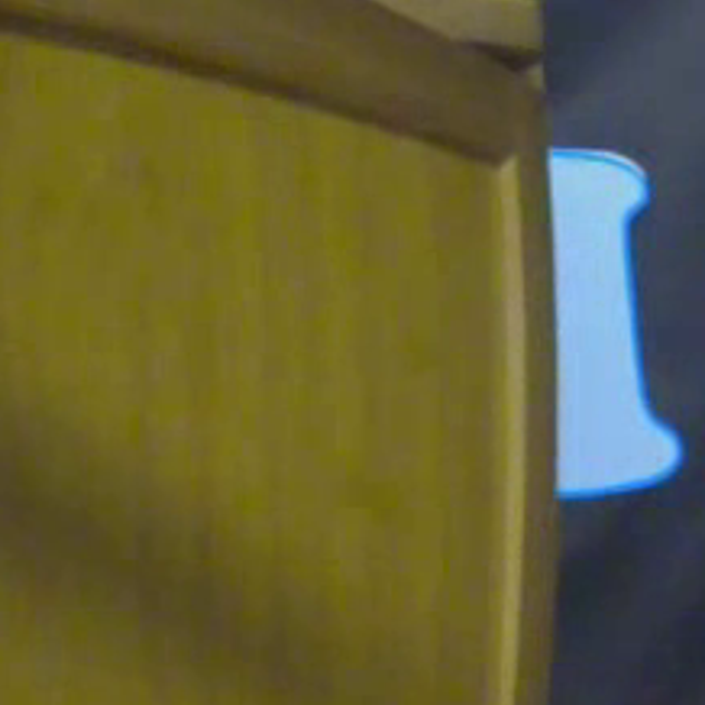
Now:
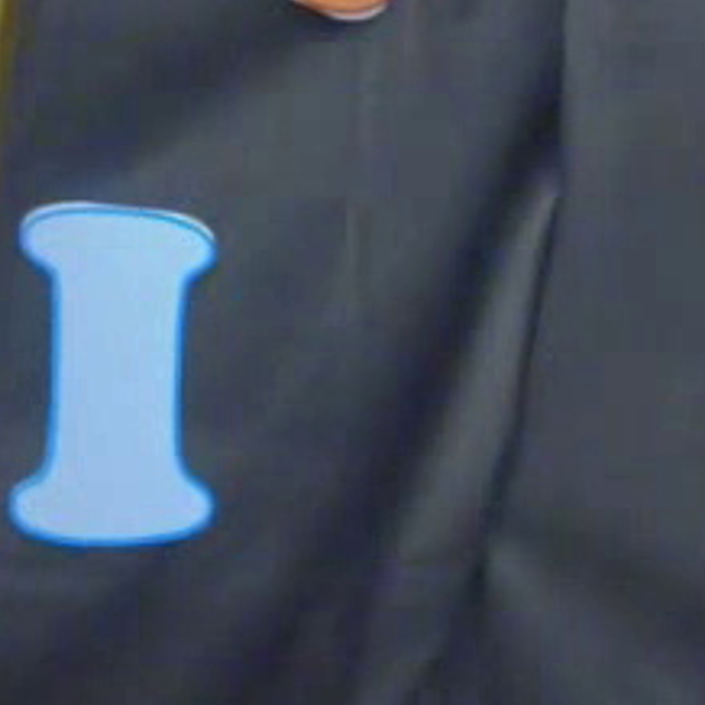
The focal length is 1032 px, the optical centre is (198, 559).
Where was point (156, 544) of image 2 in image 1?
[632, 491]
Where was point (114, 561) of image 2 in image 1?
[594, 511]
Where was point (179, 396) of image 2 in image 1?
[638, 338]
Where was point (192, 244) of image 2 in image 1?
[627, 183]
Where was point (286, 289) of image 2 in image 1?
out of view
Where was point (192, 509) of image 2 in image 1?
[663, 453]
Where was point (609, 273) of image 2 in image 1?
out of view
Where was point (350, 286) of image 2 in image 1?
out of view
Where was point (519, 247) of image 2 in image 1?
out of view
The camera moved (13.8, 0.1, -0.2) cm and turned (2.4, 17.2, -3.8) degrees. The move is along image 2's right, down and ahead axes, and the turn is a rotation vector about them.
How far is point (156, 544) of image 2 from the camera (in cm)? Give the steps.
Match in image 1: (632, 491)
Lens distortion: too large to triangulate
Estimated depth: about 86.7 cm
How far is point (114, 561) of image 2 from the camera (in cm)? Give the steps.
Match in image 1: (594, 511)
Lens distortion: too large to triangulate
Estimated depth: about 85.2 cm
